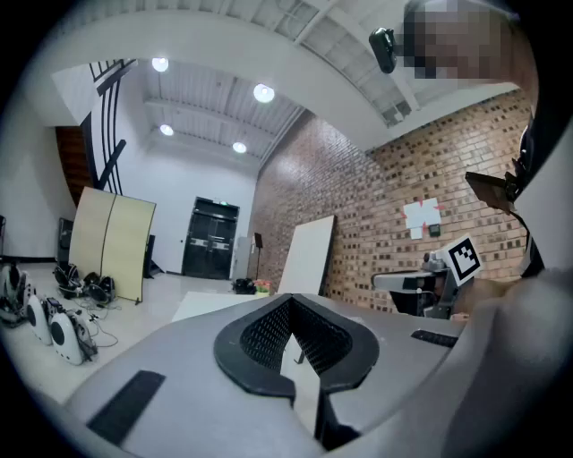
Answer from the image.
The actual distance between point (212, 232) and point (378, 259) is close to 227 in.
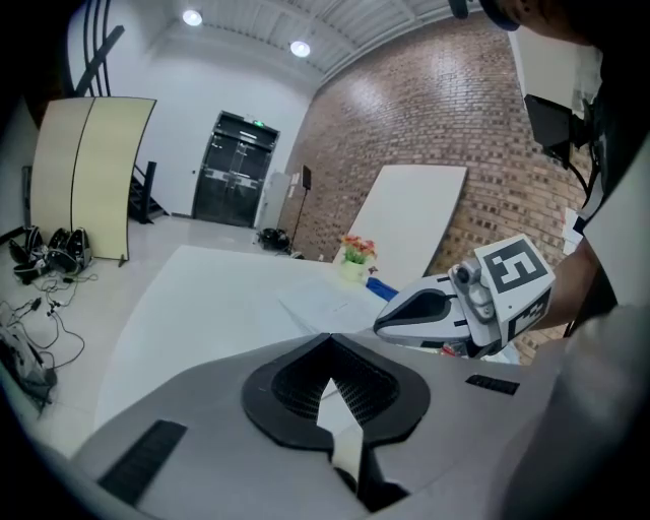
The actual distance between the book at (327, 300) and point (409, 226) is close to 41 in.
